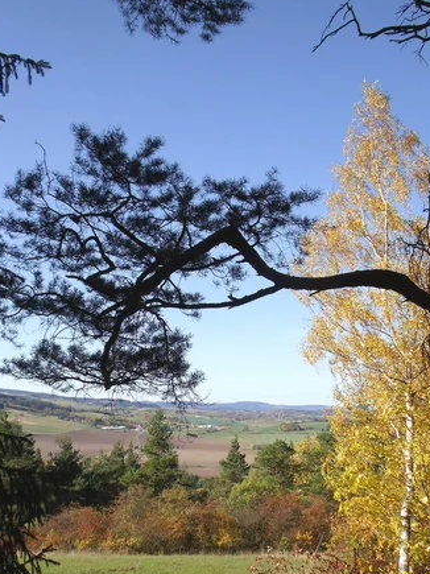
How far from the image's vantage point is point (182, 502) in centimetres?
2480

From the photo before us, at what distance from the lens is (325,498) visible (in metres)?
25.7

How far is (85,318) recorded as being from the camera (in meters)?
3.70

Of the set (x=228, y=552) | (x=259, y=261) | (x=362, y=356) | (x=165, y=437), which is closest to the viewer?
(x=259, y=261)

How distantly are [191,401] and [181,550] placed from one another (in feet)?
75.0

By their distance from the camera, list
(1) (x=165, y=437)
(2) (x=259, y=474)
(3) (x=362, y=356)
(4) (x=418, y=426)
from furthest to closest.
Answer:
(2) (x=259, y=474) > (3) (x=362, y=356) > (4) (x=418, y=426) > (1) (x=165, y=437)

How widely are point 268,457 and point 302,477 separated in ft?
26.9

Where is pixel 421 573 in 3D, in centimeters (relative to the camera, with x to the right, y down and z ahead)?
(396, 550, 936)

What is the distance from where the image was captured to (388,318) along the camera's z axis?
7692mm

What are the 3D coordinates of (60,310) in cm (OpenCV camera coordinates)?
(-119, 18, 370)

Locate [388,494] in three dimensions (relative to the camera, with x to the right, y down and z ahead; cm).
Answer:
(244, 293, 691)

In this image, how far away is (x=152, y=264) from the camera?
3341 millimetres

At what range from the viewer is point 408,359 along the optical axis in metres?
7.13

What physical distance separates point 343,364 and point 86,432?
37406 millimetres

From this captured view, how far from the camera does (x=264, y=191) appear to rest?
377 centimetres

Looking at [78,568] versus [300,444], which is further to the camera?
[78,568]

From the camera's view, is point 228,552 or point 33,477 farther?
point 228,552

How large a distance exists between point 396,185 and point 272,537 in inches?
841

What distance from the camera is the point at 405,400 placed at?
7098 millimetres

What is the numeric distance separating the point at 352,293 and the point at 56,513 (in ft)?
81.3

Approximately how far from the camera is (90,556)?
19.7m

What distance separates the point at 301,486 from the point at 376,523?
2500 cm

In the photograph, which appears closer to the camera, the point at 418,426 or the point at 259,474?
the point at 418,426
